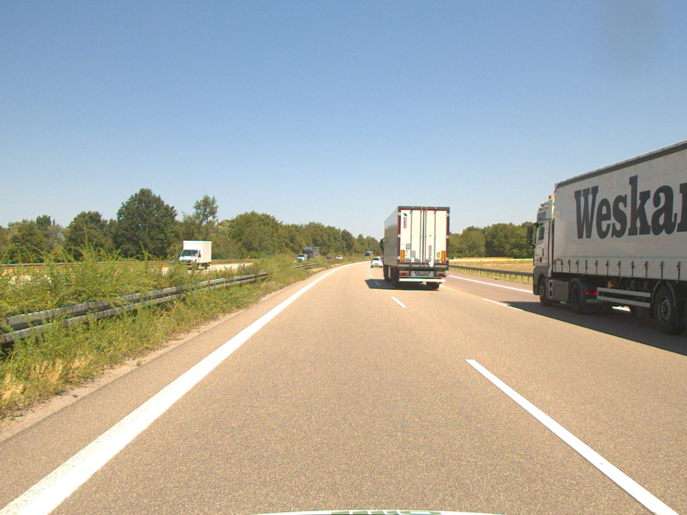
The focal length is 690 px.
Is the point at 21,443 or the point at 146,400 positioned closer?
the point at 21,443

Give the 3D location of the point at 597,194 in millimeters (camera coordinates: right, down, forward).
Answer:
(7253, -1729, 19746)

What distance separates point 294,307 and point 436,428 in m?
15.0

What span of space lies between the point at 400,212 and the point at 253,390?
85.8 feet

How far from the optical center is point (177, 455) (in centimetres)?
544

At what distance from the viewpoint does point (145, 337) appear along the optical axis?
37.2 ft

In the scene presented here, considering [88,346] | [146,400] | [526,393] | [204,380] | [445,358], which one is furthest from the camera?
[445,358]

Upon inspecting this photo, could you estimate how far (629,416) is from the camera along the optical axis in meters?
6.90

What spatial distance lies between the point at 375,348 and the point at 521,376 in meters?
3.09

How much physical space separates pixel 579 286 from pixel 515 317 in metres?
3.81

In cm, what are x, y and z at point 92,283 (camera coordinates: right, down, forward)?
(-419, 41, 1161)

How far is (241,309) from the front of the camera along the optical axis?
20.0m

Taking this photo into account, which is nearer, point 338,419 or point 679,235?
point 338,419

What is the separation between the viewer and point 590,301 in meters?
20.6

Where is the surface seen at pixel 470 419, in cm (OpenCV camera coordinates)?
(121, 148, 660)

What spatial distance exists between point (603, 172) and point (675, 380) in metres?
11.1

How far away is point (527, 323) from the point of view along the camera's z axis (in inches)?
661

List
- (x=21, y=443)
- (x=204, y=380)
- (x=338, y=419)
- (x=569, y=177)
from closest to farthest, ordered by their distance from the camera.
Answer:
(x=21, y=443), (x=338, y=419), (x=204, y=380), (x=569, y=177)

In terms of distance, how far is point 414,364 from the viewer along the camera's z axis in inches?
393

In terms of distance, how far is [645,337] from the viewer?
561 inches

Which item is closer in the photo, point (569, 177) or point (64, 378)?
point (64, 378)

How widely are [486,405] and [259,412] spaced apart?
2.37m

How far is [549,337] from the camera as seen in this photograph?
1393 centimetres
